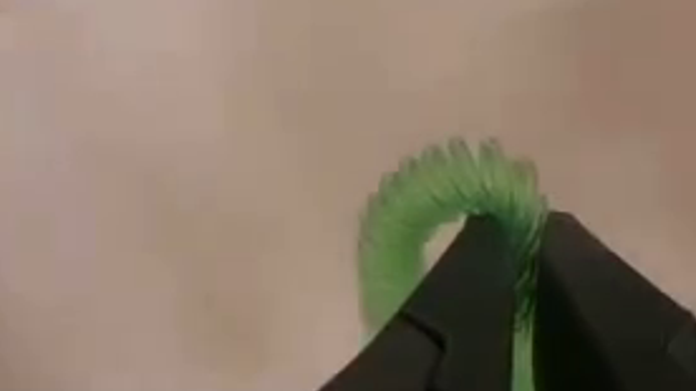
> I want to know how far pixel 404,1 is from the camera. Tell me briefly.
About 24.3 cm from the camera.
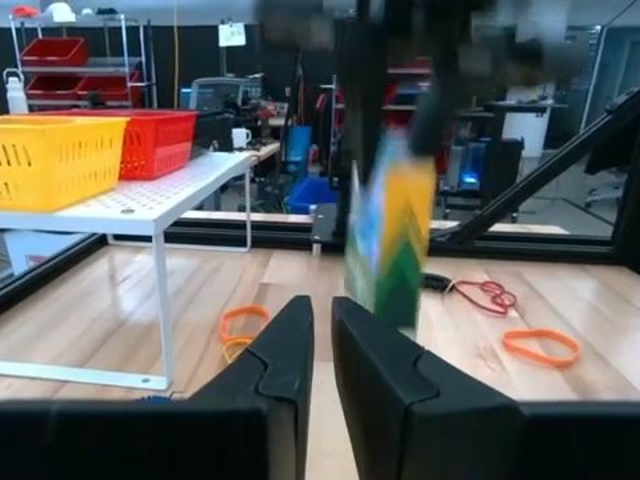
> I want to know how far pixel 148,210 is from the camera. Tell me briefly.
About 28.8 cm from the camera.
